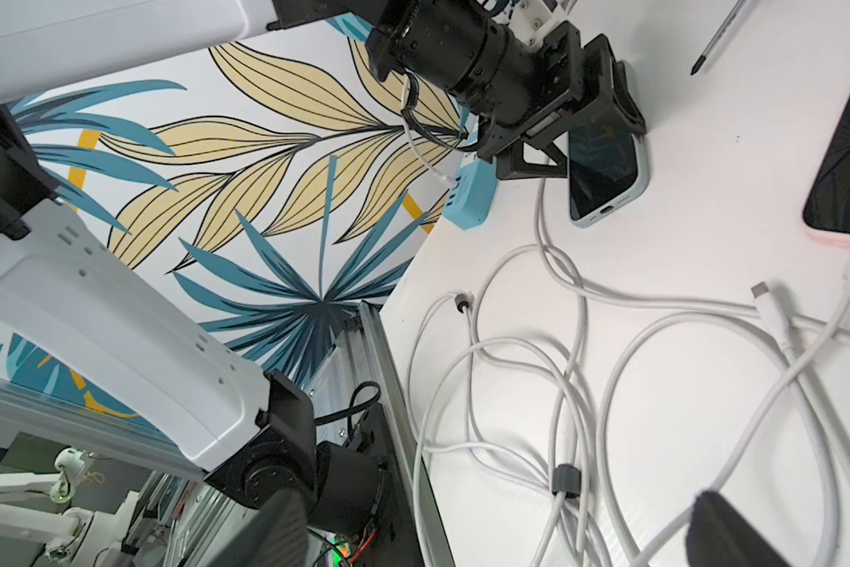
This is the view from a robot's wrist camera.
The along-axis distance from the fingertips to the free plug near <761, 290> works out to 0.163 meters.
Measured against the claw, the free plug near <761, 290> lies right.
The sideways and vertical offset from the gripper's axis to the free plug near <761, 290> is 0.138 meters right and 0.059 meters down.
